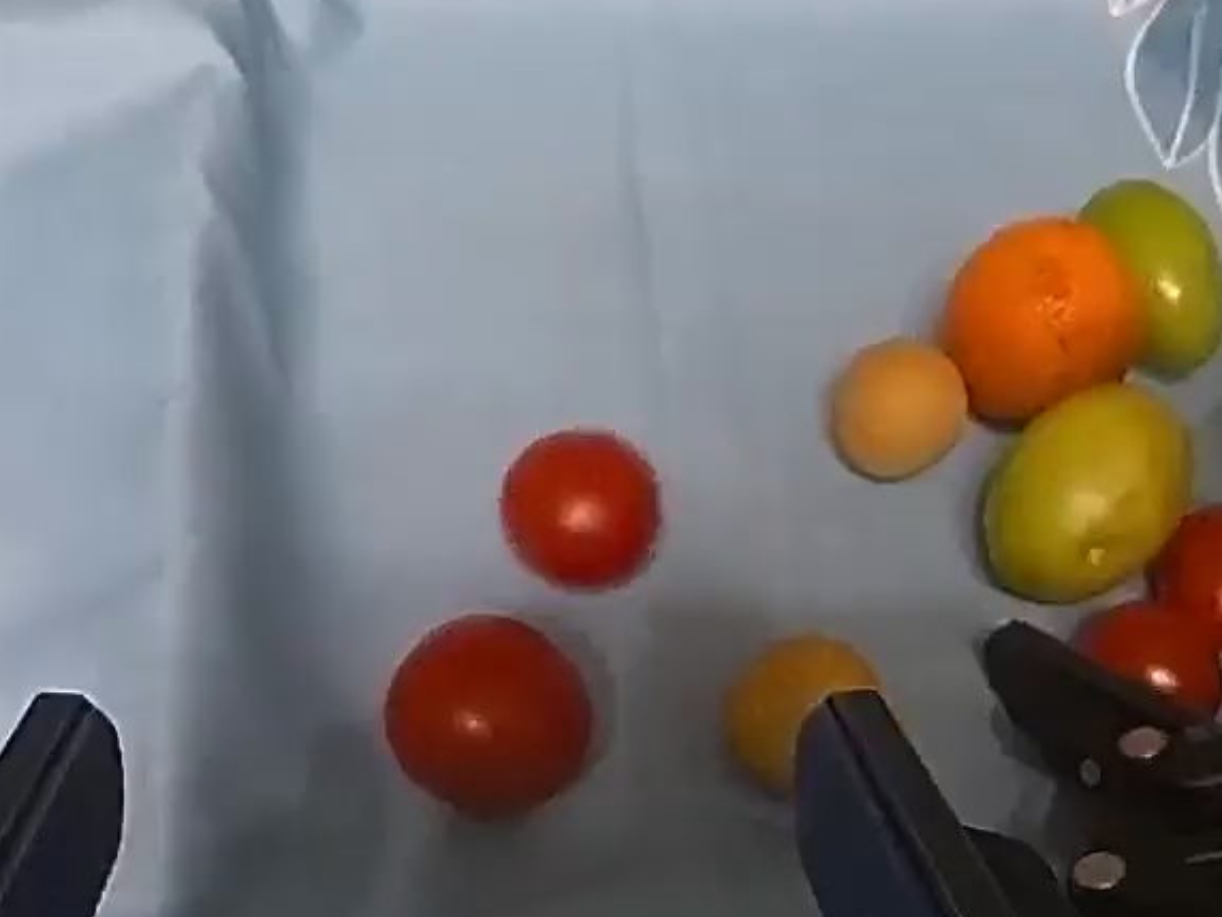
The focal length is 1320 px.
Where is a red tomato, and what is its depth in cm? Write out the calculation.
Pixel: (481, 717)
Endpoints: (417, 645), (561, 789)
Size in pixels = √((561 − 417)² + (789 − 645)²) = 204 px
Physical size ≈ 3.1 cm
Depth = focal length × physical size / size in pixels = 1320 × 3.1 / 204 = 20.1 cm
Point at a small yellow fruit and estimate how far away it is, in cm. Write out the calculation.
Pixel: (898, 407)
Endpoints: (899, 340), (899, 477)
Size in pixels = 477 − 340 = 137 px
Physical size ≈ 2.6 cm
Depth = focal length × physical size / size in pixels = 1320 × 2.6 / 137 = 25.1 cm
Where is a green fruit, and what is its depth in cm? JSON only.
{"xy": [1088, 494], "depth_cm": 21.0}
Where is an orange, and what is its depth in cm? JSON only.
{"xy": [1039, 321], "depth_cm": 22.9}
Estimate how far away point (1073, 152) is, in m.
0.31
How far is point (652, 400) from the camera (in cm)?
26.0
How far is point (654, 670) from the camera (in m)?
0.22
